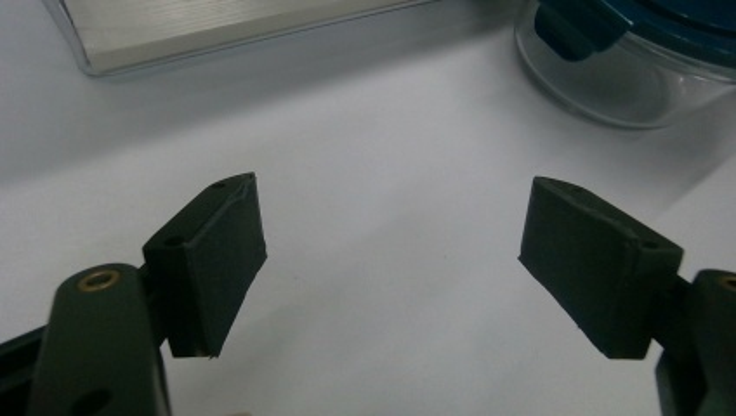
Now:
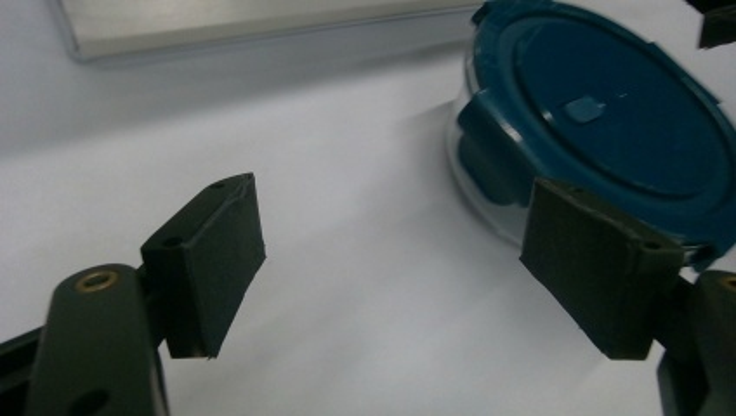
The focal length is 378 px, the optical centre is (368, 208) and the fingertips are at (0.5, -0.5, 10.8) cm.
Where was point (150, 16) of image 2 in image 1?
[159, 23]
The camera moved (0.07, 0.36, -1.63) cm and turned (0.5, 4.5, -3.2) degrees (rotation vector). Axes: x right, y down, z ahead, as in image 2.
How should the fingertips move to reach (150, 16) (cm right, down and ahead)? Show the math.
In image 1: (159, 23)
Lens distortion: small
Corrected for the turn = (159, 23) rotated by (-0.5, -4.5, 3.2) degrees = (131, 6)
Shift in x = 131 − 150 = -19 px
Pixels from centre = 131 − 368 = -237 px
Depth = (focal length × move right − pixels from centre × move ahead) ÷ shift = (378 × 0.07 − (-237) × (-1.63)) ÷ (-19) = (26.46 − 386.31) ÷ (-19) = -359.85 ÷ (-19) = 18.9 cm
Right of the camera = (x − centre x) × depth ÷ focal length = (150 − 368) × 18.9 ÷ 378 = -10.9 cm
Down from the camera = (y − centre y) × depth ÷ focal length = (16 − 208) × 18.9 ÷ 378 = -9.6 cm
Offset = (right, down, depth) − fingertips = (-10.9, -9.6, 18.9) − (0.5, -0.5, 10.8) = (-11.4, -9.1, 8.1) cm
Would closing now pinch that exact spot? no
